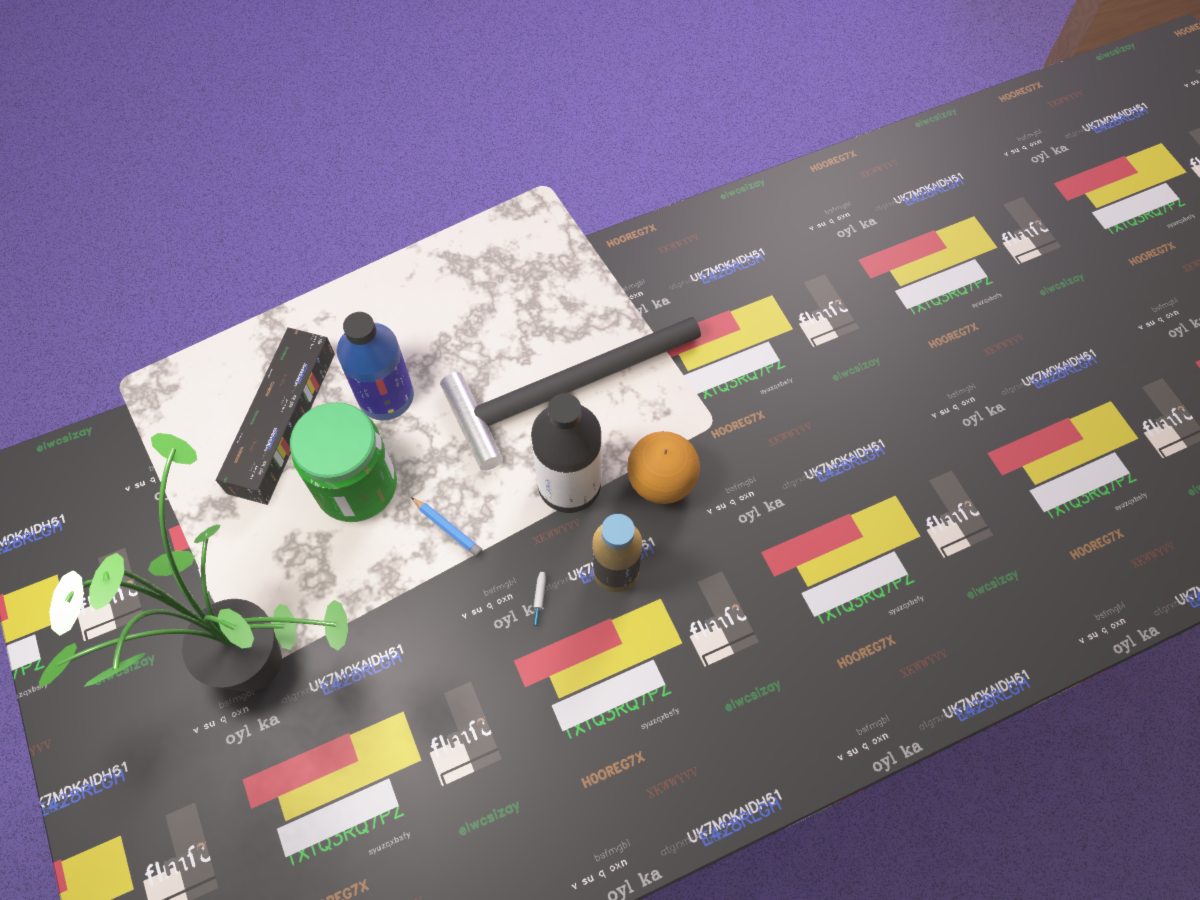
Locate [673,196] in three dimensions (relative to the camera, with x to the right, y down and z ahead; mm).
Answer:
(142, -489, 2037)

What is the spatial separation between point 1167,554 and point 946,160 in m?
0.53

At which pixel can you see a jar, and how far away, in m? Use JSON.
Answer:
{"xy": [343, 461], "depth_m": 0.990}

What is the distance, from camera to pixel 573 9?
2.25 meters

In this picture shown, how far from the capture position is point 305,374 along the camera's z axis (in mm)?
1117

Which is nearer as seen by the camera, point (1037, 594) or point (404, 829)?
point (404, 829)

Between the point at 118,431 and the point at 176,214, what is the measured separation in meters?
1.03

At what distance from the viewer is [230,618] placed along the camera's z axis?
32.65 inches

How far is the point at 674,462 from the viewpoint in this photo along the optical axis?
1.04 meters

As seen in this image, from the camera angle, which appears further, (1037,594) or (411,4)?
(411,4)

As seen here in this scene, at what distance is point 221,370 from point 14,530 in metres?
0.26

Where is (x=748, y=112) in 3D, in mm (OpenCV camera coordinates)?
(299, -680, 2127)

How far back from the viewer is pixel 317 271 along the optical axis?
1.96 meters

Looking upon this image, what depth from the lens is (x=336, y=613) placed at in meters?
0.85

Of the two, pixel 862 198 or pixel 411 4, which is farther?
pixel 411 4

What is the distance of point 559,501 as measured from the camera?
1.07 m

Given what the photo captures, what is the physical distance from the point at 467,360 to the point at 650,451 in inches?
9.90

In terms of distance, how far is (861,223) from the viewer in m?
1.25
